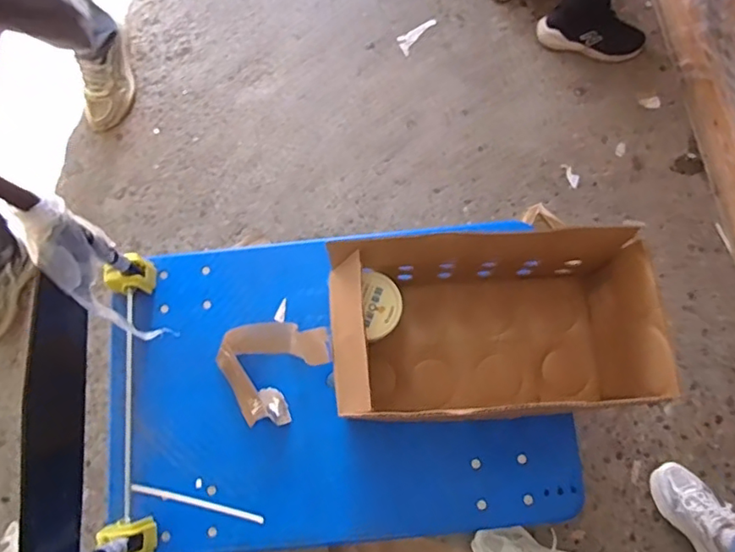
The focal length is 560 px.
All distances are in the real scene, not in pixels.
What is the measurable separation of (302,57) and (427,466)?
1.04 m

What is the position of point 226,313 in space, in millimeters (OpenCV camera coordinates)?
(-275, 73, 1100)

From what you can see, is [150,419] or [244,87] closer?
[150,419]

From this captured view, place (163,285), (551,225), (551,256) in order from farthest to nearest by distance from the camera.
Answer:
(551,225) > (163,285) > (551,256)

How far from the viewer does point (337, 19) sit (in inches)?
57.80

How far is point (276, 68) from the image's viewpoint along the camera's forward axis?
1.44m

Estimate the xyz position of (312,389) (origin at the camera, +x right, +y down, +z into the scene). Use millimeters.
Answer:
(-102, 209, 1042)

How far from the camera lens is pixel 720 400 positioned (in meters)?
1.22

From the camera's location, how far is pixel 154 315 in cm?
108.7

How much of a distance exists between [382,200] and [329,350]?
21.63 inches

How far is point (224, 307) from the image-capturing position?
1.10m

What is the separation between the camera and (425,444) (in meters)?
1.01

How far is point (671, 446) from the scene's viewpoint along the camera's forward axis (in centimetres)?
119.8

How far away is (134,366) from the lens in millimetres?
1056

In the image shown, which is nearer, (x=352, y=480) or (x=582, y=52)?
(x=352, y=480)

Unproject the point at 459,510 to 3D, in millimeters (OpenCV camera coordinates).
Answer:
(165, 419, 1003)

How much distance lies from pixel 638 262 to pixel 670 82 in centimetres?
75.0

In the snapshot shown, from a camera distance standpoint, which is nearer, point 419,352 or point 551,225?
point 419,352

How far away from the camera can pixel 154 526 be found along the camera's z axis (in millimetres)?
986

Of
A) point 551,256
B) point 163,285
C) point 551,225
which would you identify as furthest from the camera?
point 551,225

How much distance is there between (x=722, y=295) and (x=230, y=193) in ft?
3.84

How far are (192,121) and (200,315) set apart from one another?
57.5cm

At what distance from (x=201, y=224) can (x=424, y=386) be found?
67.7cm
